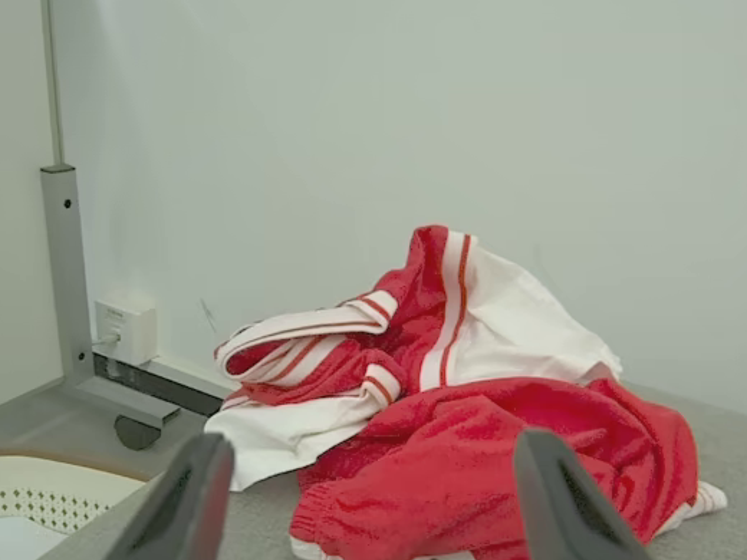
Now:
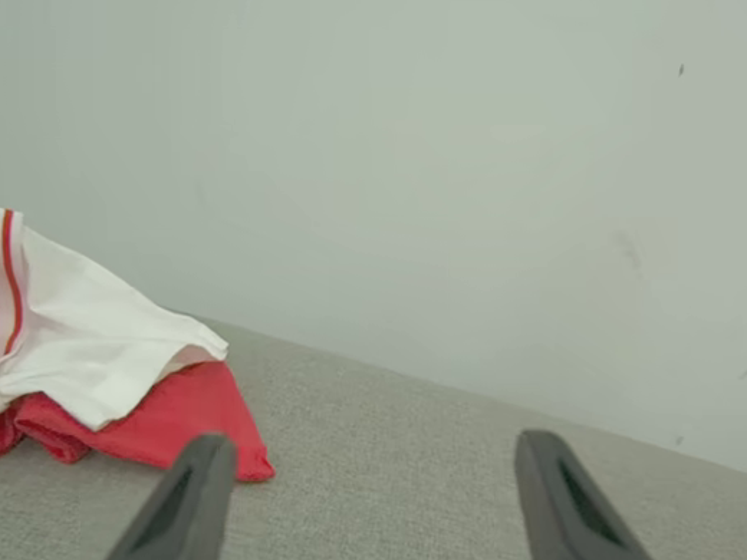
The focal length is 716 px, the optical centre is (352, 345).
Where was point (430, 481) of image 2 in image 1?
out of view
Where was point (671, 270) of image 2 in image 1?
out of view
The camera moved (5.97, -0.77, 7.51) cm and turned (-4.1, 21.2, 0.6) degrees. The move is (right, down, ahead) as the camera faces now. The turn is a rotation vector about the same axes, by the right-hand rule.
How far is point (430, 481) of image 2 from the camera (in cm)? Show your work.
Match in image 1: out of view, so can't triangulate
Estimated depth: about 34.3 cm
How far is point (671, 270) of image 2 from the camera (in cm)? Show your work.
Match in image 1: out of view, so can't triangulate
Estimated depth: about 66.9 cm
